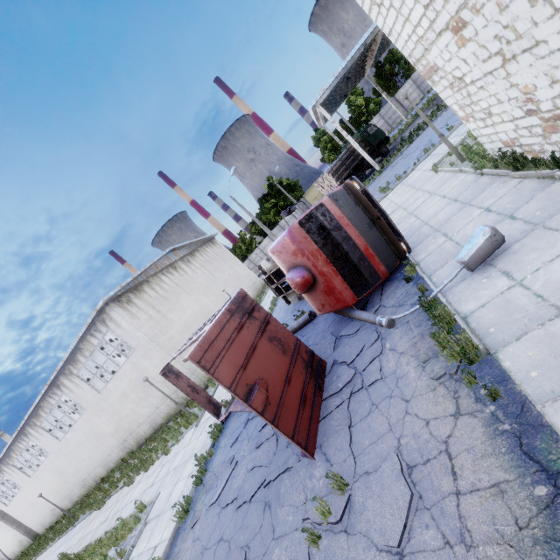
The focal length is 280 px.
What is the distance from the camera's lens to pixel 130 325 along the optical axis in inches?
658

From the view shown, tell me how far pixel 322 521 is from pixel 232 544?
2.63 meters

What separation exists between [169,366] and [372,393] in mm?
9067

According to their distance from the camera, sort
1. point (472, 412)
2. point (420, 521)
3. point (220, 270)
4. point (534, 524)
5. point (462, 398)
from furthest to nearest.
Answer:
point (220, 270), point (462, 398), point (472, 412), point (420, 521), point (534, 524)

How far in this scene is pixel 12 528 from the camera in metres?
30.9

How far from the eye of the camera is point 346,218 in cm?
781

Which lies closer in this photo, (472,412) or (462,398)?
(472,412)

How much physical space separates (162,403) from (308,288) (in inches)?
630

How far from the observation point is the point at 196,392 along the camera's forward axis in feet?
37.7

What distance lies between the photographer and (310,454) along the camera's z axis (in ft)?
17.1

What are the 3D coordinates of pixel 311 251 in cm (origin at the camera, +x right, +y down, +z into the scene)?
(85, -78, 765)

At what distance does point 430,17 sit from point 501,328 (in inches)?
246

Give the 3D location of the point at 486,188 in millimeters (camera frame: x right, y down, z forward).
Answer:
(5618, -2482, 7602)

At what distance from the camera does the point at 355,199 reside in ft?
27.2

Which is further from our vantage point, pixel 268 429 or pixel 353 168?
pixel 353 168

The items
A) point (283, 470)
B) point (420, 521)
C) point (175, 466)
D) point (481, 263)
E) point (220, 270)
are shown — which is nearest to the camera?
point (420, 521)

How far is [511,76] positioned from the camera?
523cm

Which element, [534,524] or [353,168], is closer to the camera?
[534,524]

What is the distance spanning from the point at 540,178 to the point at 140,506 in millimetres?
16288

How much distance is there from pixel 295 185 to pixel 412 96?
2265cm

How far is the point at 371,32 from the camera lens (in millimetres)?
21172

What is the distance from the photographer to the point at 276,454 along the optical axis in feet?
21.2

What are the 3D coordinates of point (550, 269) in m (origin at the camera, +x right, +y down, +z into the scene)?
(4.12, -0.15, 4.26)
